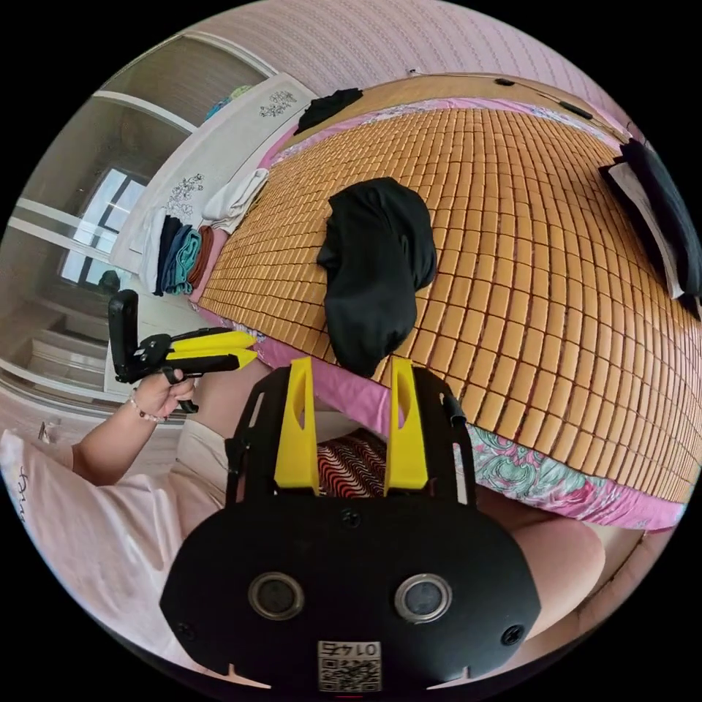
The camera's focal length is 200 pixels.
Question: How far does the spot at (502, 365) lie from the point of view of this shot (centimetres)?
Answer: 16 centimetres.

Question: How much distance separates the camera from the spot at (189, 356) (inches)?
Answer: Roughly 7 inches.

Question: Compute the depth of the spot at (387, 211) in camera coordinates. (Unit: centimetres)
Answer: 20 centimetres, roughly.

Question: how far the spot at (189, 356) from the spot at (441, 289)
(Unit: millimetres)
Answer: I get 283 millimetres.

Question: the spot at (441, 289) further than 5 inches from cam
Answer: yes

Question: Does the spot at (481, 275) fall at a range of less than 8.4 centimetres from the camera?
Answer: no

